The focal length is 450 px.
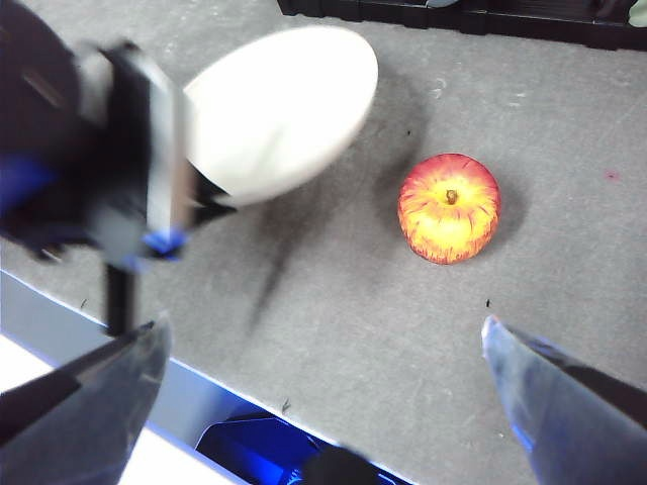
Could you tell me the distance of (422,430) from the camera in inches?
11.94

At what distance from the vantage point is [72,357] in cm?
42.0

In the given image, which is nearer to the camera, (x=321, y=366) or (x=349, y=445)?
(x=349, y=445)

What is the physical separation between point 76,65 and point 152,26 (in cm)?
45.1

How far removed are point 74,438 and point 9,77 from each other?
0.449ft

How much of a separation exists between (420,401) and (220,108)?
0.999 ft

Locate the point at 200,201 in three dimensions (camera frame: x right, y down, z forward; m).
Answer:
(-0.077, -0.023, 0.270)

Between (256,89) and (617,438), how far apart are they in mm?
400

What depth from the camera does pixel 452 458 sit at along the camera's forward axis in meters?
0.292

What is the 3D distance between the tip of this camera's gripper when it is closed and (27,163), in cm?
13.5

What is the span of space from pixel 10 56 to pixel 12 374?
353 millimetres

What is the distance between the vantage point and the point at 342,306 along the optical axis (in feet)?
1.160

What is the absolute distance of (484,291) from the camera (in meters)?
0.329

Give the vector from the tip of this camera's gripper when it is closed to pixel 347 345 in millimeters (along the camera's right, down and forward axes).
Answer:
(12, 52, 207)

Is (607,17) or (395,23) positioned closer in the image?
(607,17)

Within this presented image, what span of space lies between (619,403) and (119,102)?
0.669ft

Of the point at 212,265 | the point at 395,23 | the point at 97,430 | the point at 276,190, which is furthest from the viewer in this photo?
the point at 395,23

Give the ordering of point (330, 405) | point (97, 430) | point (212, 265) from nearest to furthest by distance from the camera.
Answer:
point (97, 430) → point (330, 405) → point (212, 265)

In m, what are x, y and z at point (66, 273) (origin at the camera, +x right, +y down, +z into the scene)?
(-0.255, 0.031, 0.440)

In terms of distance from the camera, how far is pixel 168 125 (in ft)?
0.645

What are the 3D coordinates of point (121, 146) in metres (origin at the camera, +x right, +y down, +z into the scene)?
(-0.091, -0.041, 0.198)

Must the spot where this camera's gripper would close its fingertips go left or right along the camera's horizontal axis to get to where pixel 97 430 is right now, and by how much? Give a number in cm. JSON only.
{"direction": "left", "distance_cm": 4.8}

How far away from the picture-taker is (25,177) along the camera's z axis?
0.181 m

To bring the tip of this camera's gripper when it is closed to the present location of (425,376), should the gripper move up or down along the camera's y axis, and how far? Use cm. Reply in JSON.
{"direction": "down", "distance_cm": 6.8}

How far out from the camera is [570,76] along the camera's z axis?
0.383 m

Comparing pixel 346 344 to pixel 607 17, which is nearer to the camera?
pixel 346 344

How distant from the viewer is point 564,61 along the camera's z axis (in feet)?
1.280
